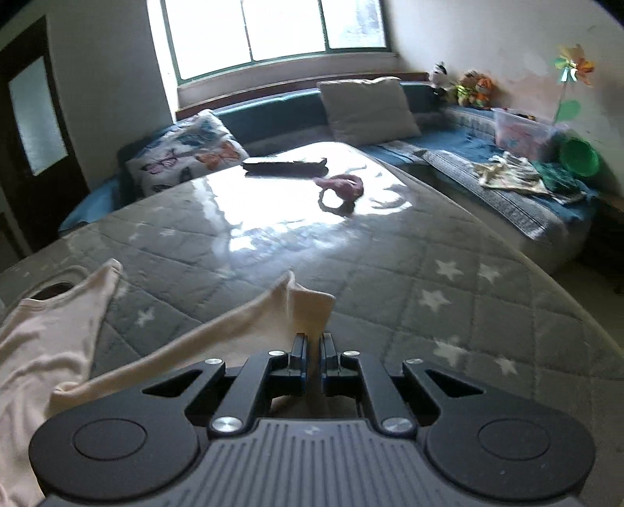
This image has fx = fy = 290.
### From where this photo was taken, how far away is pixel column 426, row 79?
2.0 metres

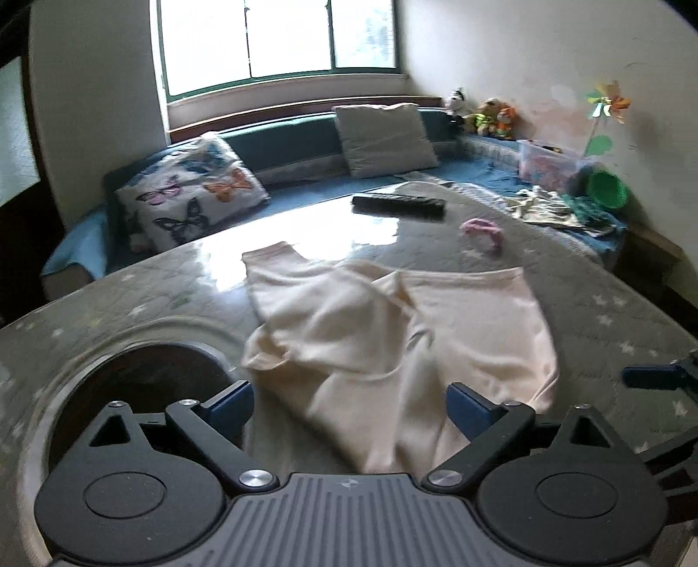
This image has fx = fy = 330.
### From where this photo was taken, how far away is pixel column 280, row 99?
2.1 metres

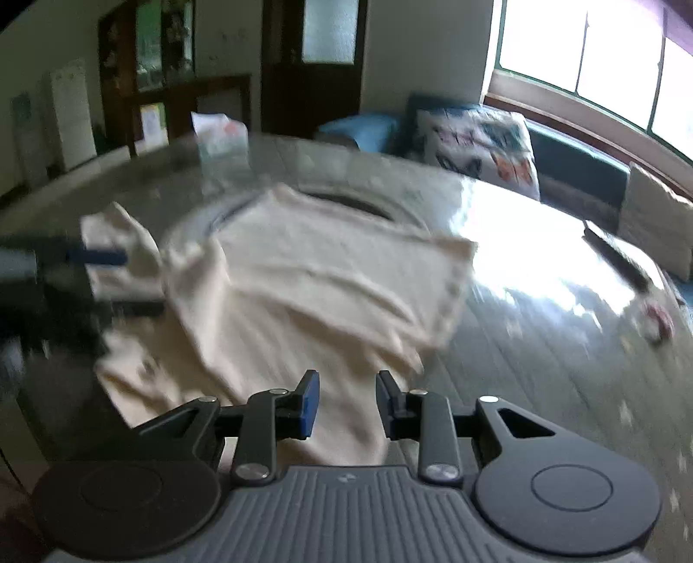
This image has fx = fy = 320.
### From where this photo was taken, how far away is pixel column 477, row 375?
0.2 metres

